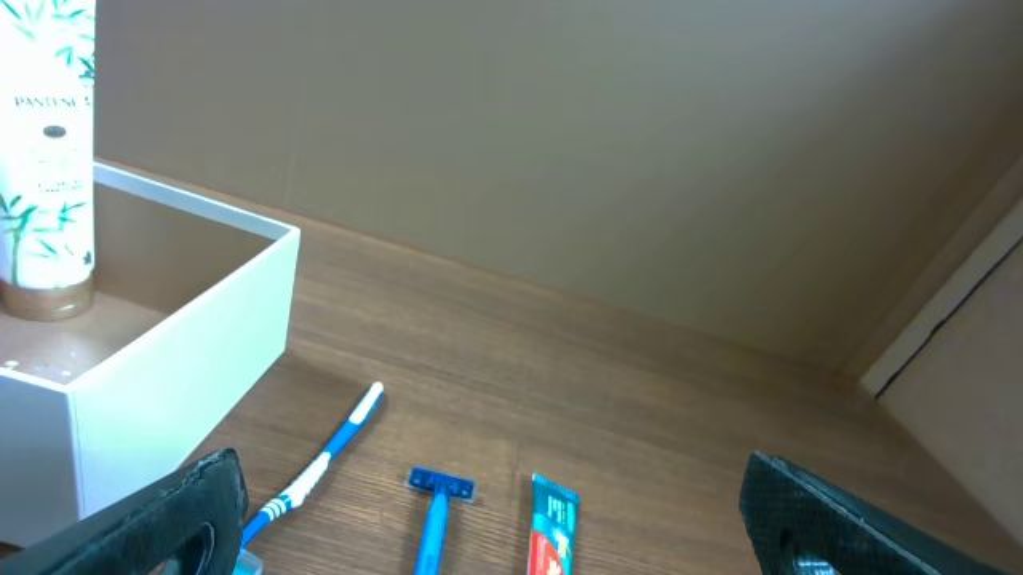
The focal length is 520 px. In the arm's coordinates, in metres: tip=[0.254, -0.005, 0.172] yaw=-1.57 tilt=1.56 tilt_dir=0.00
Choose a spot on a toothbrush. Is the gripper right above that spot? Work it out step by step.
Toothbrush: at (290, 500)
Spot straight below the gripper: below the picture
Gap right in the picture ≈ -0.065 m
Gap up in the picture ≈ 0.125 m
Picture right, in the arm's axes = (cos(yaw), sin(yaw)) = (cos(-1.57), sin(-1.57)) = (0.001, -1.000)
Picture up, in the arm's axes = (-sin(yaw), cos(yaw)) = (1.000, 0.001)
Move = gap right * picture right + gap up * picture up = -0.065 * (0.001, -1.000) + 0.125 * (1.000, 0.001) = (0.125, 0.065) m
New position = tip + move = (0.254, -0.005) + (0.125, 0.065) = (0.379, 0.060) m
Length of the move = sqrt(0.125^2 + 0.065^2) = 0.141 m
Lined up (within 0.02 m)? 0.141 >= 0.02, so no
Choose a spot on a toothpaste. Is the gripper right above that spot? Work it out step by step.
Toothpaste: at (555, 502)
Spot straight below the gripper: below the picture
Gap right in the picture ≈ 0.086 m
Gap up in the picture ≈ 0.166 m
Picture right, in the arm's axes = (cos(yaw), sin(yaw)) = (cos(-1.57), sin(-1.57)) = (0.001, -1.000)
Picture up, in the arm's axes = (-sin(yaw), cos(yaw)) = (1.000, 0.001)
Move = gap right * picture right + gap up * picture up = 0.086 * (0.001, -1.000) + 0.166 * (1.000, 0.001) = (0.166, -0.086) m
New position = tip + move = (0.254, -0.005) + (0.166, -0.086) = (0.420, -0.091) m
Length of the move = sqrt(0.166^2 + (-0.086)^2) = 0.187 m
Lined up (within 0.02 m)? 0.187 >= 0.02, so no
